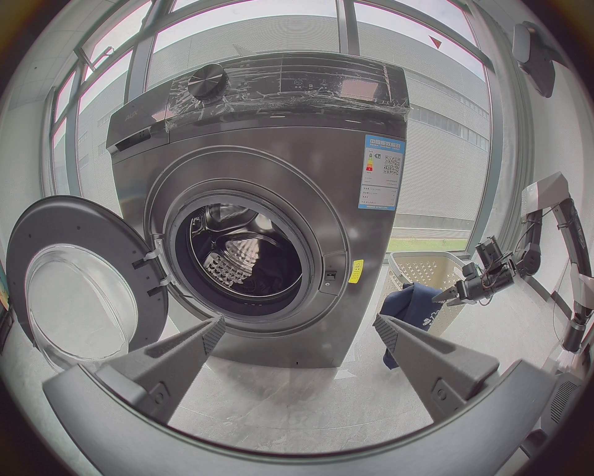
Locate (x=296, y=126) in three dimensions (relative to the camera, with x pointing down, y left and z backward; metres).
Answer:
(-0.152, 0.001, -0.193)

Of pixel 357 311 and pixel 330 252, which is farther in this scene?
pixel 357 311

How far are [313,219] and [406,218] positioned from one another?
3.671 ft

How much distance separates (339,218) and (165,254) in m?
0.39

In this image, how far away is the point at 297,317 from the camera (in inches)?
14.45

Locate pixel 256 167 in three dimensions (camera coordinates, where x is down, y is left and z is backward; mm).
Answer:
(-105, 61, -227)

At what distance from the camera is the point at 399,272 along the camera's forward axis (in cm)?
49.1

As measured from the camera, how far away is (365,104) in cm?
16.7

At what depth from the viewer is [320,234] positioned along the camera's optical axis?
271mm

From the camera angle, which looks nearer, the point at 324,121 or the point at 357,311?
the point at 324,121

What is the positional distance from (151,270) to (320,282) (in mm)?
371

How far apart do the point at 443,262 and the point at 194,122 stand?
100.3 cm

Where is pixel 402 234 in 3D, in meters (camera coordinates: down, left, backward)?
(-0.025, -0.818, -1.108)

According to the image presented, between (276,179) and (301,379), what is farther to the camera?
(301,379)

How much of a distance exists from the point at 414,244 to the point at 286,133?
1380mm

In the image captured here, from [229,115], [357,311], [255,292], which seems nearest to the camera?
[229,115]

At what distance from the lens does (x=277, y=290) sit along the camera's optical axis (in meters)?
0.46

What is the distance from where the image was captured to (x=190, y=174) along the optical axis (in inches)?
9.19

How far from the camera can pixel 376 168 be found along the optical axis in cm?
21.2

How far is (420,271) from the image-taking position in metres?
0.64

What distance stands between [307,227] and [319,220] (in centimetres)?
2.4

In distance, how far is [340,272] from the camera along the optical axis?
0.982 ft

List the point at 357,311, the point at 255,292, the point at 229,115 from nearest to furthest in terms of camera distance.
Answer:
the point at 229,115 < the point at 357,311 < the point at 255,292
